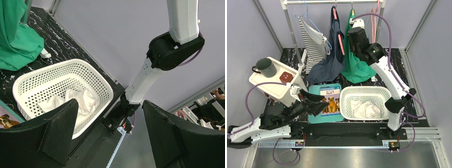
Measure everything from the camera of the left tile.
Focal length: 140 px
How far apart are the jaw tips and the basket at (39, 78)?

The gap is 39.9 cm.

